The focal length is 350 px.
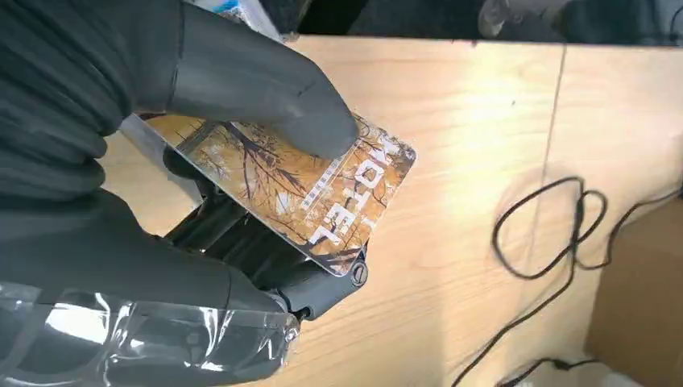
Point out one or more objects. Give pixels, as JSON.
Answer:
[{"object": "pale wooden table", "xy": [483, 104]}, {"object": "hotel card", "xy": [323, 197]}]

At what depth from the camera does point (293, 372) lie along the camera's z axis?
26.8 centimetres

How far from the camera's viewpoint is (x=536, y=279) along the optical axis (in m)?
0.403

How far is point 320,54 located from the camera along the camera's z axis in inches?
8.62
